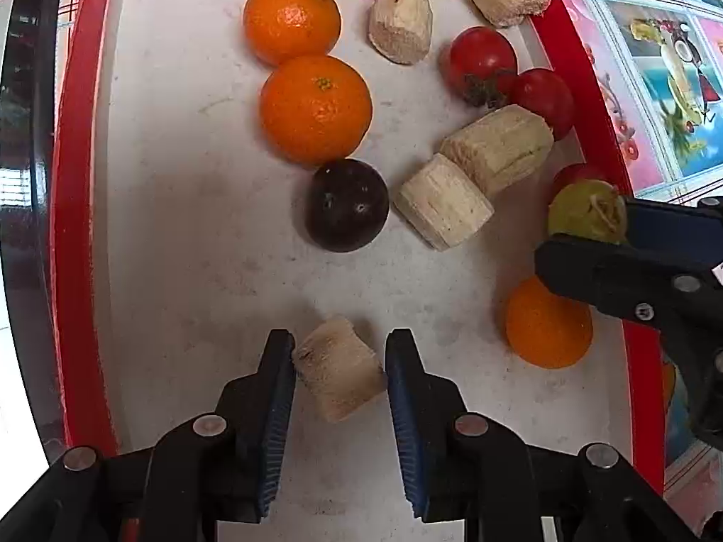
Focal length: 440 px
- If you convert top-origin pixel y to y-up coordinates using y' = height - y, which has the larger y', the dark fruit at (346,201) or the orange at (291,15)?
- The orange
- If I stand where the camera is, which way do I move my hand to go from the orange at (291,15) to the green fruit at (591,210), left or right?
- Right
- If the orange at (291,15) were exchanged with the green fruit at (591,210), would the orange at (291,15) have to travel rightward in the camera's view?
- Yes
